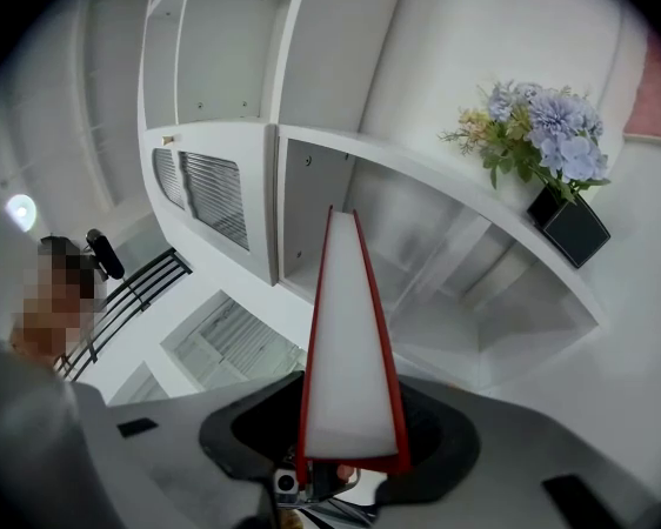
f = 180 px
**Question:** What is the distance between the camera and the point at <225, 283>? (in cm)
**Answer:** 135.1 centimetres

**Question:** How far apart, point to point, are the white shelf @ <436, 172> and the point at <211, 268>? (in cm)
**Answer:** 162.8 centimetres

